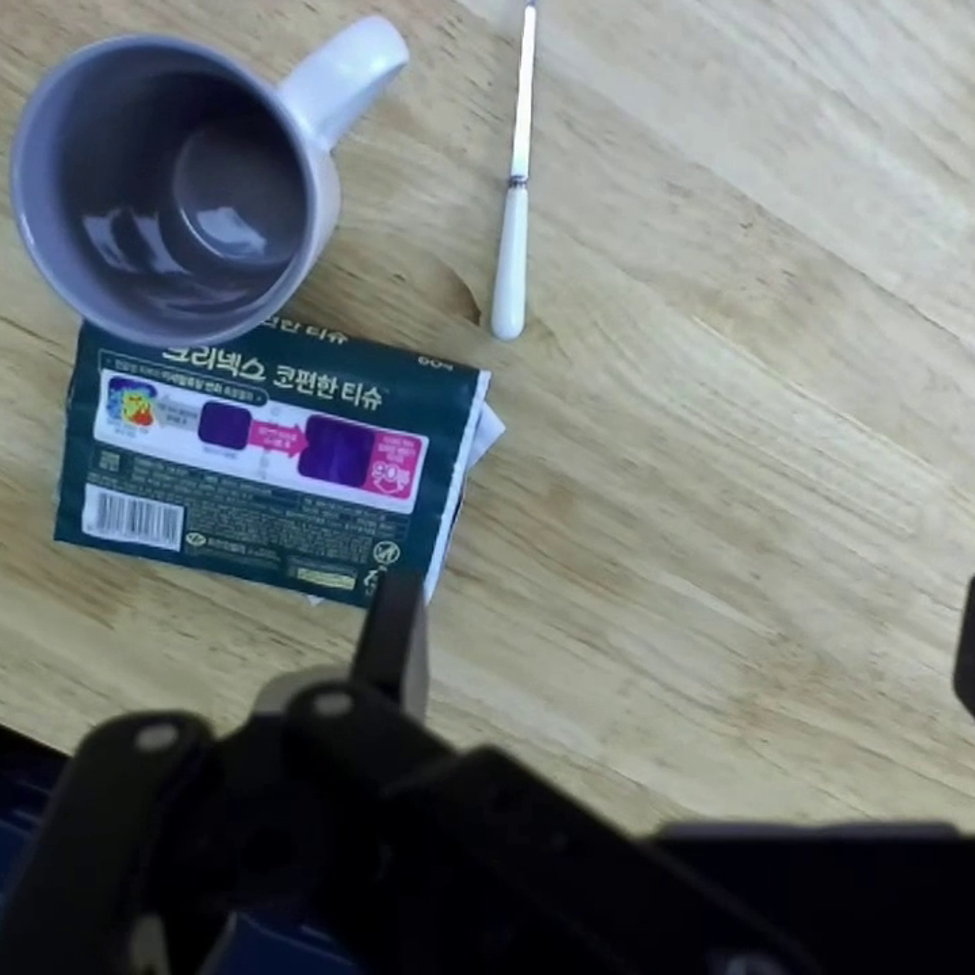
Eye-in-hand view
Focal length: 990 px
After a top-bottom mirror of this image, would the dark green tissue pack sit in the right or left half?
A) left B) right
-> A
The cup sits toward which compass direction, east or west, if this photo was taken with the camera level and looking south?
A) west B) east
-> B
